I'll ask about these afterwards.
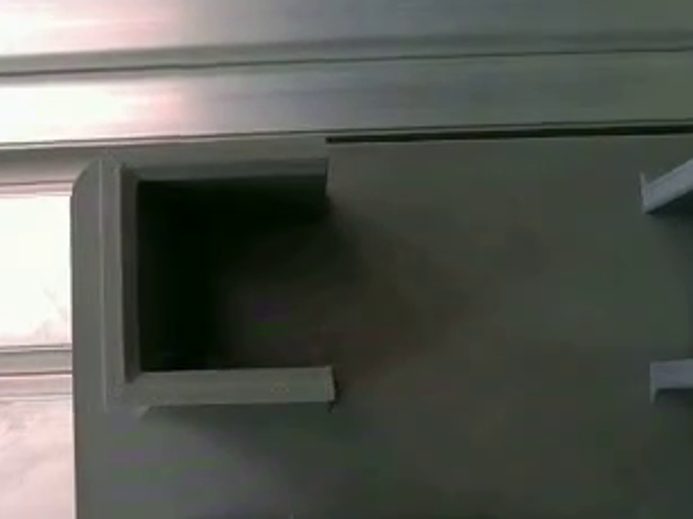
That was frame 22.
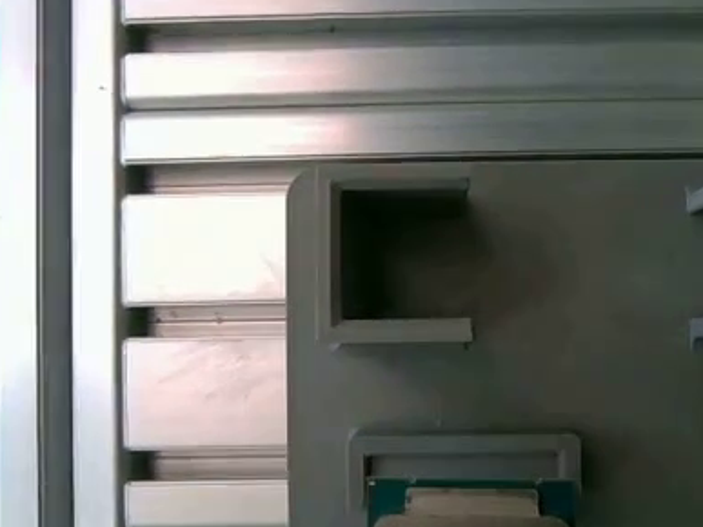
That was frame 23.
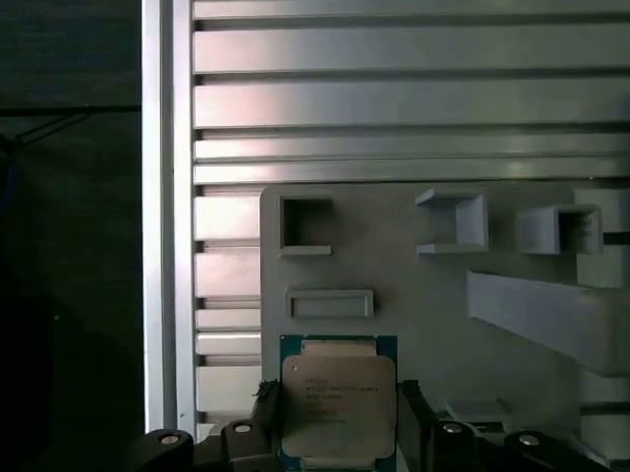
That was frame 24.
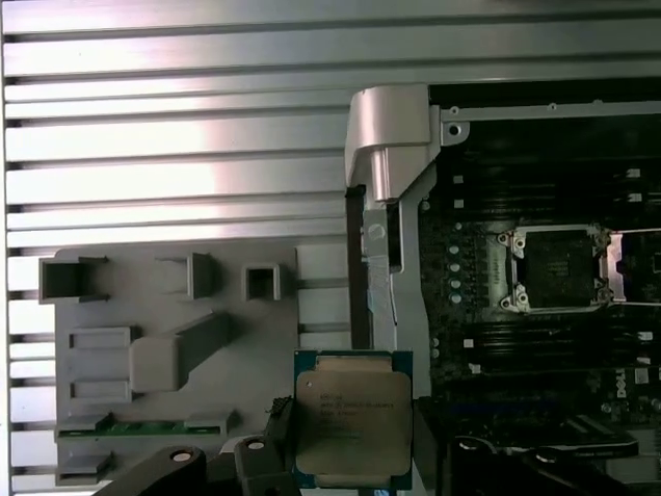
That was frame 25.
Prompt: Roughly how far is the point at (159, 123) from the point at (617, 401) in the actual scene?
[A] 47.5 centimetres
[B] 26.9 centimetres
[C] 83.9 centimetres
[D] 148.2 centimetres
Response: [A] 47.5 centimetres

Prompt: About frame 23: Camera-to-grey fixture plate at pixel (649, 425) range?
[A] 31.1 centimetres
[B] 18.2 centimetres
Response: [B] 18.2 centimetres

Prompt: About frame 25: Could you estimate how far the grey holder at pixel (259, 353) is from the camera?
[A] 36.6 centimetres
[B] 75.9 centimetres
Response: [A] 36.6 centimetres

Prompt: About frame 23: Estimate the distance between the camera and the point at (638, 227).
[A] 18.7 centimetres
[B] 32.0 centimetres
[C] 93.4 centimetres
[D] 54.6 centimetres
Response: [A] 18.7 centimetres

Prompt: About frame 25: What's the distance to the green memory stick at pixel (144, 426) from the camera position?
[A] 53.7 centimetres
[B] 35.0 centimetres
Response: [B] 35.0 centimetres

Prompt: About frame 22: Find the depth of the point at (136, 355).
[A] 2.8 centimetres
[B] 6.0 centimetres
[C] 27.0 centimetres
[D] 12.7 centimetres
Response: [D] 12.7 centimetres

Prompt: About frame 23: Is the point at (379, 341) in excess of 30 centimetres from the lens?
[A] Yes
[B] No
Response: [B] No

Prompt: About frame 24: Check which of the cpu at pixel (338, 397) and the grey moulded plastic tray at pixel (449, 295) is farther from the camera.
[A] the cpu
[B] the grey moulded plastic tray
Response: [B] the grey moulded plastic tray

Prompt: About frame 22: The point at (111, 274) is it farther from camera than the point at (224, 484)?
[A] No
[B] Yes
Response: [A] No

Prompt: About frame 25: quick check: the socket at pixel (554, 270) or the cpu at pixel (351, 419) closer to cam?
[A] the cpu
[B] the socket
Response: [A] the cpu

